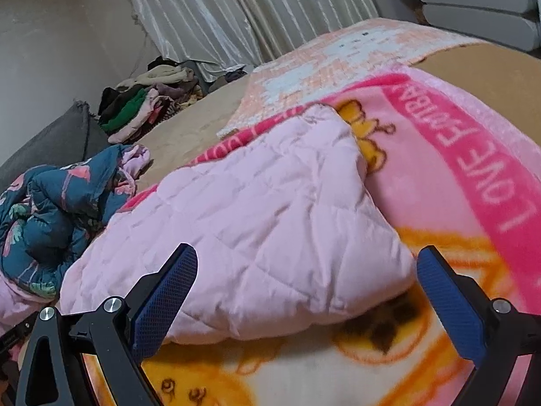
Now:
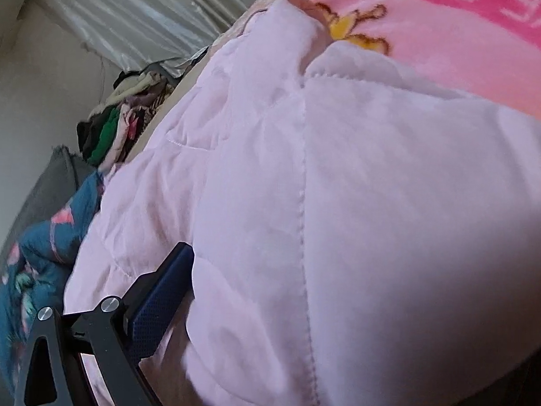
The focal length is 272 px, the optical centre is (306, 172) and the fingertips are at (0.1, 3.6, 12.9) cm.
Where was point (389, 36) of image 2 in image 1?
[388, 152]
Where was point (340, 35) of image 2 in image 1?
[361, 134]
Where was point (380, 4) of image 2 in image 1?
[393, 123]
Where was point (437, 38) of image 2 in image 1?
[413, 165]
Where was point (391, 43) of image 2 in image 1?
[388, 157]
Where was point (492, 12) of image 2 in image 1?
[452, 158]
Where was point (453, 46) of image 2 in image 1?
[418, 174]
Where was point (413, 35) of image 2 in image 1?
[401, 157]
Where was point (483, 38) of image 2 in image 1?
[437, 175]
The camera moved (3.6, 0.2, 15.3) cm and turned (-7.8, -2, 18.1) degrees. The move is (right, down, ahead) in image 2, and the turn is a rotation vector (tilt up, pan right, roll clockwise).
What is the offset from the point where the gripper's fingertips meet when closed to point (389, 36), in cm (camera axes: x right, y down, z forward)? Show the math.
Match in image 1: (388, 152)
Lens distortion: too large to triangulate
Depth by eye ≈ 20.5 cm
Right of the camera ≈ 7.1 cm
Down from the camera ≈ -11.6 cm
Offset = (right, down, depth) - fingertips = (7.1, -11.6, 20.5) - (0.1, 3.6, 12.9) = (7.0, -15.2, 7.6) cm
Between the fingers? no
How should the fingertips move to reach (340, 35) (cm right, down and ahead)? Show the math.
Match in image 1: (361, 134)
Lens distortion: too large to triangulate
Depth by eye ≈ 26.6 cm
Right of the camera ≈ 3.7 cm
Down from the camera ≈ -14.9 cm
Offset = (right, down, depth) - fingertips = (3.7, -14.9, 26.6) - (0.1, 3.6, 12.9) = (3.6, -18.5, 13.7) cm
Between the fingers? no
